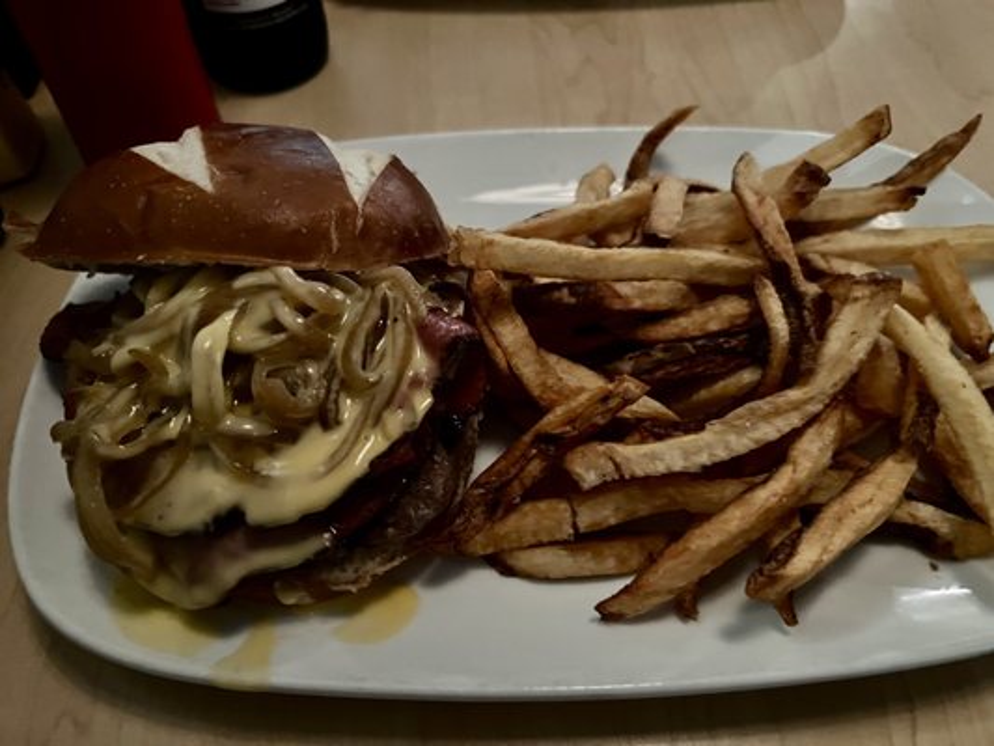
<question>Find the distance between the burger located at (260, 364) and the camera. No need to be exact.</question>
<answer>36 cm.</answer>
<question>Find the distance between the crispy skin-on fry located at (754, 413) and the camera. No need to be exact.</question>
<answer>36 cm.</answer>
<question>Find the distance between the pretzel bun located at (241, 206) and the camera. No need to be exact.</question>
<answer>37 cm.</answer>
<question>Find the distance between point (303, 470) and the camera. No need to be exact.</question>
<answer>36 cm.</answer>
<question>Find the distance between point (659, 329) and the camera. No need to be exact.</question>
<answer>39 cm.</answer>
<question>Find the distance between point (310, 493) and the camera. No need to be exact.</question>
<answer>36 cm.</answer>
